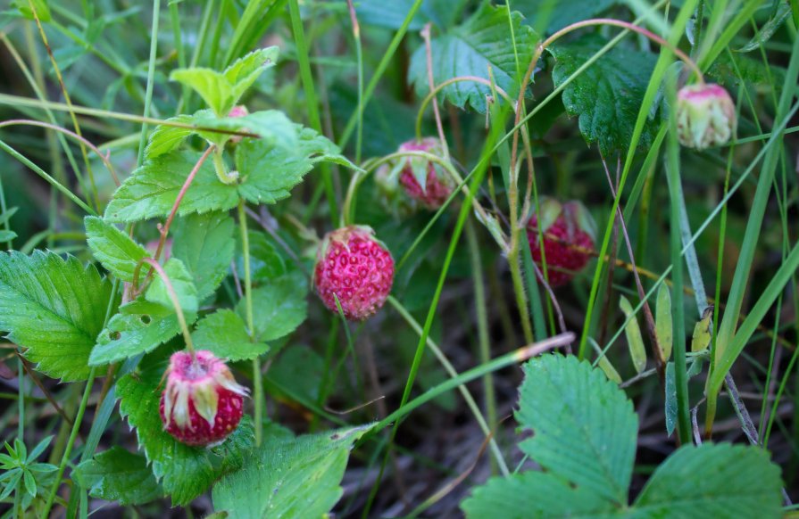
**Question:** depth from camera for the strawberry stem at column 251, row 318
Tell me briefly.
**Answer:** 16.4 cm or so.

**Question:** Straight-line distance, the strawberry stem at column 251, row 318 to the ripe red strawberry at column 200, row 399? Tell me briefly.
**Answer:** roughly 2.7 cm

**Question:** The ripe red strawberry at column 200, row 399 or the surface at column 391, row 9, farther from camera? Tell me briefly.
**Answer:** The surface at column 391, row 9.

